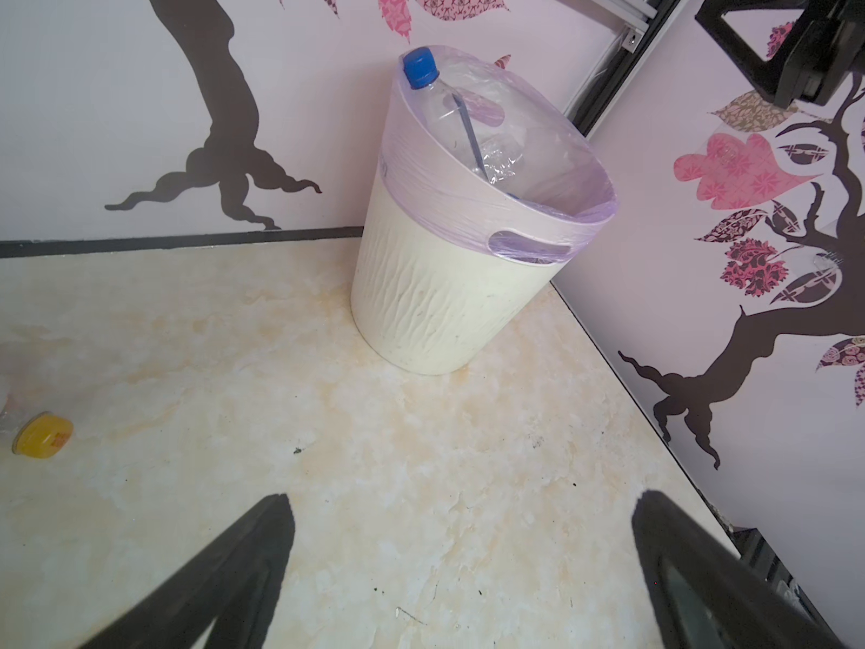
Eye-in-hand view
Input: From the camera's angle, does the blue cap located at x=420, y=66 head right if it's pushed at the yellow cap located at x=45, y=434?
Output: no
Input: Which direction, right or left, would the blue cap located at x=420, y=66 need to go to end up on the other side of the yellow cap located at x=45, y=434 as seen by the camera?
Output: left
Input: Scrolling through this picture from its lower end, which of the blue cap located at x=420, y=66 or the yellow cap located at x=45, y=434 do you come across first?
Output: the yellow cap
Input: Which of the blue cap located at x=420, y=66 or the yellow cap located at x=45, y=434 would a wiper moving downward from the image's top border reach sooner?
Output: the blue cap
